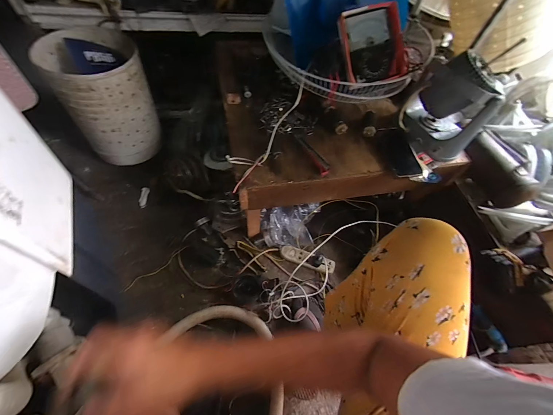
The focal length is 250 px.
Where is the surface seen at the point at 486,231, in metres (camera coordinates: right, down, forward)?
(0.578, 0.065, 0.698)

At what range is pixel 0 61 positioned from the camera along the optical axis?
544 mm

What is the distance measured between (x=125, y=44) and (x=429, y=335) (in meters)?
1.095

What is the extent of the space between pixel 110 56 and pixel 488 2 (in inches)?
43.36

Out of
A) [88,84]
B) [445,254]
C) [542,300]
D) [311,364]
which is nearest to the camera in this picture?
[311,364]

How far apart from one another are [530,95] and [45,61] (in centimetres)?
140.4

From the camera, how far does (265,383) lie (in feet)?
1.009

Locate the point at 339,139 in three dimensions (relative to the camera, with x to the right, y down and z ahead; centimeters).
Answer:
(17.2, -18.5, 69.4)

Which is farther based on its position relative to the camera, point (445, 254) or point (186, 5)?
point (186, 5)

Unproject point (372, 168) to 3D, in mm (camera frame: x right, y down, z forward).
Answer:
(241, -99, 638)

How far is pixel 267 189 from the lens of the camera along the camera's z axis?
1.982 ft

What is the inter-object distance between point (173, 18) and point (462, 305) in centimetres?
104.6

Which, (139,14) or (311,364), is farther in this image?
(139,14)

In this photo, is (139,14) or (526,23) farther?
(139,14)

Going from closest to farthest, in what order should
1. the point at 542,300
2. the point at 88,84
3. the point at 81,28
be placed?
the point at 542,300
the point at 88,84
the point at 81,28

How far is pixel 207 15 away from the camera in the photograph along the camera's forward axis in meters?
0.812

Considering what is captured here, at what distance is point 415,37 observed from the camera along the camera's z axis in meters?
0.728

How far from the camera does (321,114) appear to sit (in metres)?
0.726

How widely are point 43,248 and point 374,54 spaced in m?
0.733

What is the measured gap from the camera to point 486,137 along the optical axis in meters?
0.682

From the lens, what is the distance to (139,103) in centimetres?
79.6

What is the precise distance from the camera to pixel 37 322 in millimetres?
358

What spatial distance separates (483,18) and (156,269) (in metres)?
1.200
